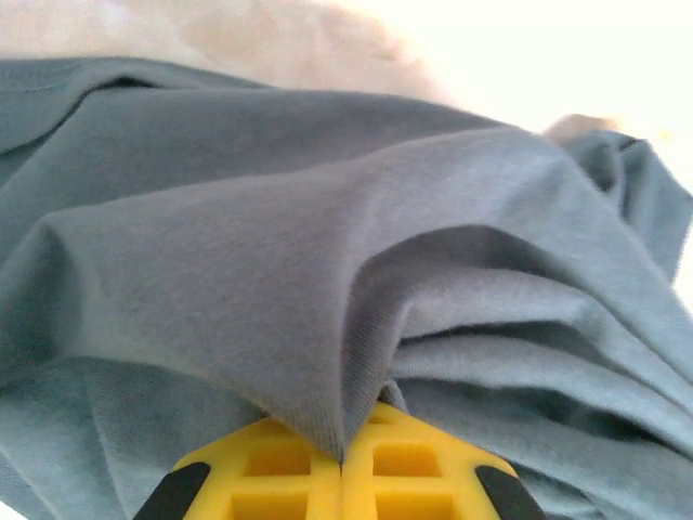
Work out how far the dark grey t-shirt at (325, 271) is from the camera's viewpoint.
It's 77 mm away.
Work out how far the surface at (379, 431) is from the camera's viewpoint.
It's 75 mm away.
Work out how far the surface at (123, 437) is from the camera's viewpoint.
It's 114 mm away.
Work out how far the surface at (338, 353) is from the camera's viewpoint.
It's 73 mm away.
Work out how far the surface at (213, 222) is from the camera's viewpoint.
It's 86 mm away.
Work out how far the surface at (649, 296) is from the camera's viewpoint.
It's 115 mm away.
